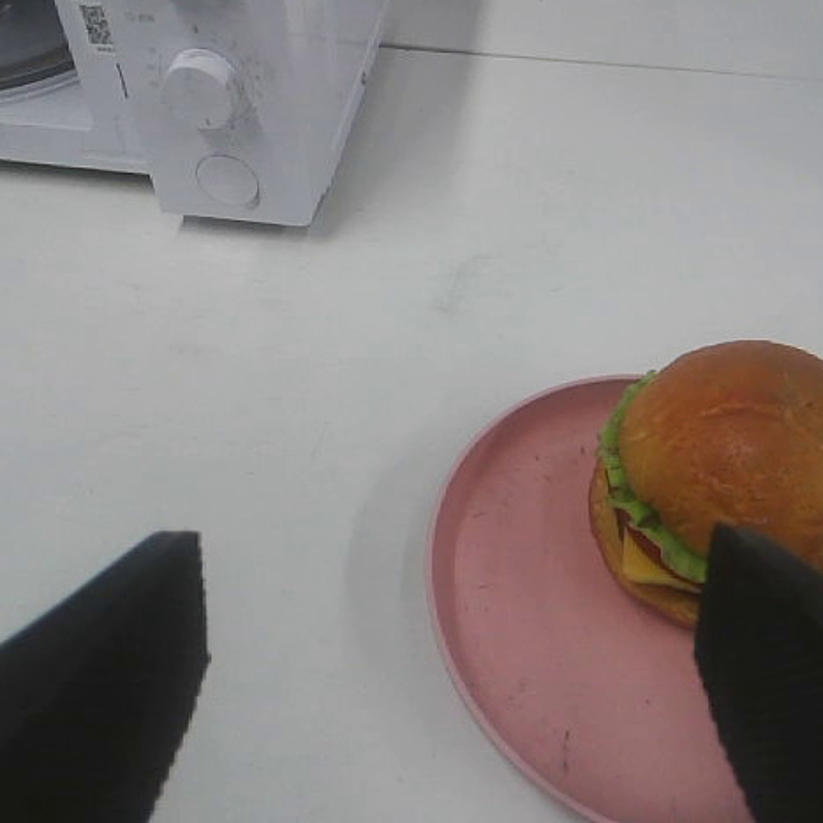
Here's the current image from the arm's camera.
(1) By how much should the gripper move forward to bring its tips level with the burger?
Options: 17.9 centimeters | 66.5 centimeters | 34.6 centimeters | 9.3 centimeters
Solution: 17.9 centimeters
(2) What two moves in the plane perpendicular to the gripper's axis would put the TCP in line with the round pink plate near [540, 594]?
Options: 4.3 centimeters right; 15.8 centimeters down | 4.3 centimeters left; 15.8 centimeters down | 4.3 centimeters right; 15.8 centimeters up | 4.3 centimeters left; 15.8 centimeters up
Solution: 4.3 centimeters right; 15.8 centimeters down
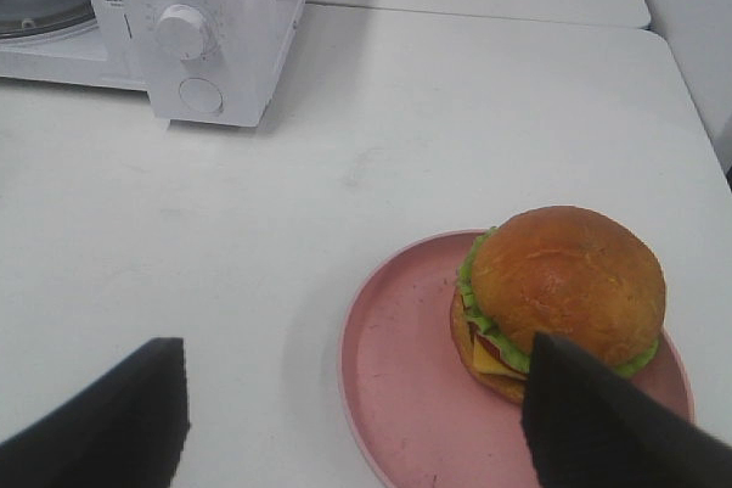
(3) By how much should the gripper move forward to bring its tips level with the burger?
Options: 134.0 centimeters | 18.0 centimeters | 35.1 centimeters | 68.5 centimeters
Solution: 18.0 centimeters
